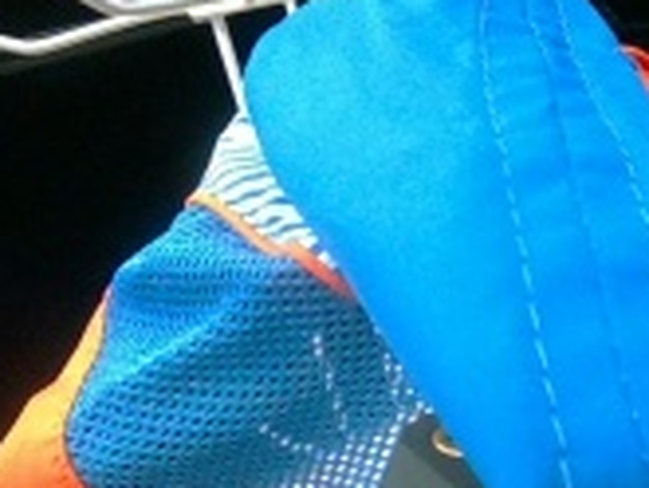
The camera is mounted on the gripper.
Input: For this image, is the brim @ (552, 289) less than 3 cm away from the camera? True or false?
Output: False
Input: Please determine how far apart the brim @ (552, 289) and point (57, 112) are.
Output: About 132.2 cm
Input: Looking at this photo, what's the depth of point (611, 442)?
Output: About 6.6 cm
Input: Give the depth of point (57, 112) relative to the camera.
Output: About 132.2 cm
